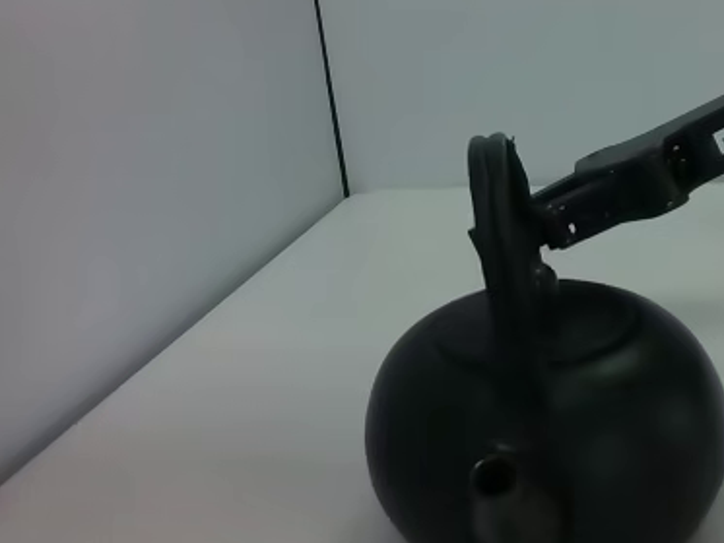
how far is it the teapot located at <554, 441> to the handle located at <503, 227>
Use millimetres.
About 77 millimetres.
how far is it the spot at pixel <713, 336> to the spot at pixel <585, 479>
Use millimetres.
About 238 millimetres.
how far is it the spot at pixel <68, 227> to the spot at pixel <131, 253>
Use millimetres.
About 53 millimetres.
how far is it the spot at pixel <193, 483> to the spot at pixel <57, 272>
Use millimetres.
About 147 millimetres.
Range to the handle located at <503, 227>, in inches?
Approximately 16.1 inches.
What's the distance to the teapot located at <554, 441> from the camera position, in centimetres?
It's 38.0 centimetres away.
